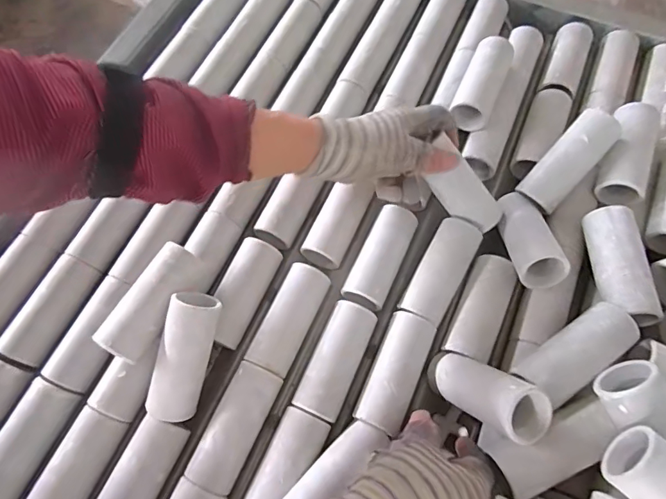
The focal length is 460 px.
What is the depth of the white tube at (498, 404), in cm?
35.3
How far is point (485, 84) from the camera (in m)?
0.475
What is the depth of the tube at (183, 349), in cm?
37.7
